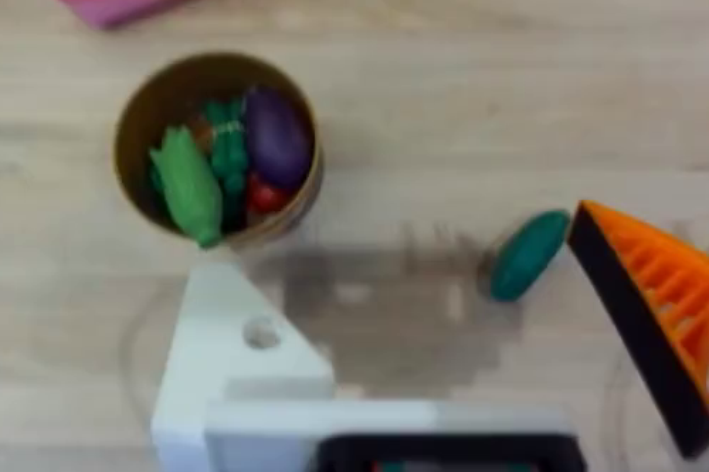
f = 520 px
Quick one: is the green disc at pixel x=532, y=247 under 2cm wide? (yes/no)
No

